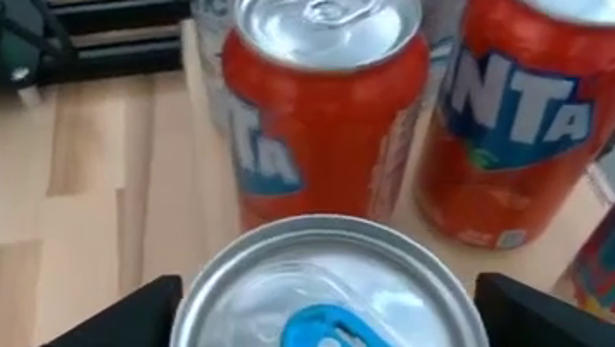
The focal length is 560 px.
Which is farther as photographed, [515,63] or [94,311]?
[94,311]

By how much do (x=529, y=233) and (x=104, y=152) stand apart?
25.2 centimetres

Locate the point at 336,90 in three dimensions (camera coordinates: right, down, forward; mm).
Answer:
(8, -23, 155)

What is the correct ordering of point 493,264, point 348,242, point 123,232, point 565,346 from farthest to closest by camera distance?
point 123,232 > point 493,264 > point 348,242 > point 565,346

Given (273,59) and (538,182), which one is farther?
(538,182)

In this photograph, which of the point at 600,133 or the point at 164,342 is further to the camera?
the point at 600,133

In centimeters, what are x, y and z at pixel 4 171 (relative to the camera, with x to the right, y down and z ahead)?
(-18.8, -0.1, 33.9)

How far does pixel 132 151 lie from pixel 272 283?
278 millimetres

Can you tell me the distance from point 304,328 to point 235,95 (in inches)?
3.56

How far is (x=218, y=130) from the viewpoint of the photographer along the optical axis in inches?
11.90

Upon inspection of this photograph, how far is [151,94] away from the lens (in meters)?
0.39

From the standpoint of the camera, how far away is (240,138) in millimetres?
177

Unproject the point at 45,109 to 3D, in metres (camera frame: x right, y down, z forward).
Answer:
(-0.178, -0.043, 0.375)

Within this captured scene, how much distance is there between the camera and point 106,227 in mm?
315

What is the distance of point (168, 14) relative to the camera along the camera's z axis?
420mm

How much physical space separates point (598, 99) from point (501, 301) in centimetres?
11.4

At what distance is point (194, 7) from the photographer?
0.816ft

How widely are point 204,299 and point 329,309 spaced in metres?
0.02

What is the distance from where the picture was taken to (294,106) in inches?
6.15

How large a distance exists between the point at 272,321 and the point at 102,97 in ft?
1.08

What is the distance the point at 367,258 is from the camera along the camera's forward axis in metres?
0.10

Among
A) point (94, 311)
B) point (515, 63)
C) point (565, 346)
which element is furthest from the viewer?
point (94, 311)

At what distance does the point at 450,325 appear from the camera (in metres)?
0.10
